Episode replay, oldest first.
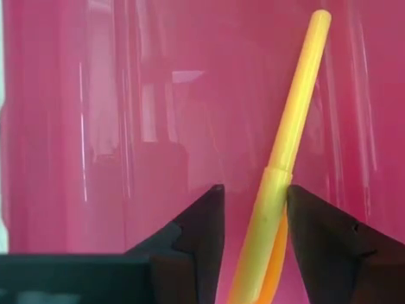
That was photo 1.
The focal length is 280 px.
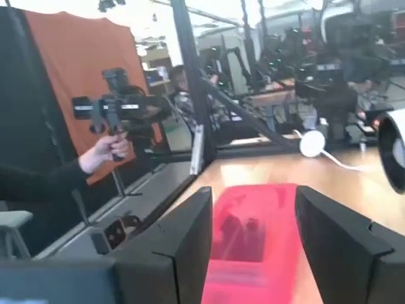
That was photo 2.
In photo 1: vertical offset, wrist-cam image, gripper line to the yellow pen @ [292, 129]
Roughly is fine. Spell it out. One inch up.
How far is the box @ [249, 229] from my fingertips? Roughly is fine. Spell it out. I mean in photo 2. Thirteen inches.
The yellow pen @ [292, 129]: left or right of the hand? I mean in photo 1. Right.
